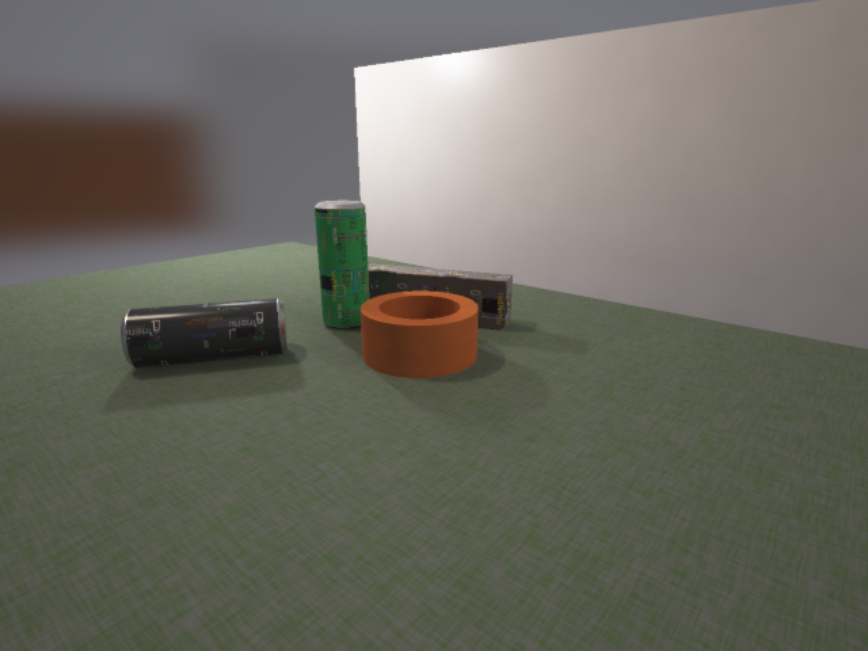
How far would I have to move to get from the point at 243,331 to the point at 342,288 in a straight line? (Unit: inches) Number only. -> 4.7
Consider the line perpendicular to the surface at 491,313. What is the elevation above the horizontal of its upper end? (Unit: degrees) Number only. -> 0
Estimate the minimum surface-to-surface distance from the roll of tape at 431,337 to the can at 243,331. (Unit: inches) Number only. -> 2.7
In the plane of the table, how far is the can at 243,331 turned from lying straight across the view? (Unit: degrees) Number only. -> 16
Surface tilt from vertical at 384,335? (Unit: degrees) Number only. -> 0
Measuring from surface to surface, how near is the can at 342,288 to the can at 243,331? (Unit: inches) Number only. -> 2.1
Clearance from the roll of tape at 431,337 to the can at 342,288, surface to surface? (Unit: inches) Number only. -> 1.8
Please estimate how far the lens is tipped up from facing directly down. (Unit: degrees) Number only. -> 71
